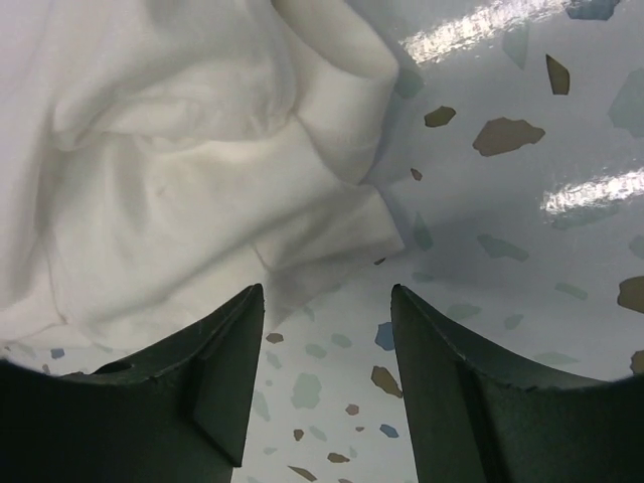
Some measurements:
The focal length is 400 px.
For the white t-shirt at 182,171 versus the spot at 296,362, the deeper object is the spot at 296,362.
The spot at 19,355 appears at a camera distance of 12 inches.
The picture puts the spot at 452,180 at a depth of 6 inches.
Comparing the spot at 555,362 with the spot at 618,18, the nearer to the camera is the spot at 618,18.
Measured from the camera, the spot at 126,43 is 4 inches away.
The picture puts the spot at 233,196 at a depth of 5 inches.
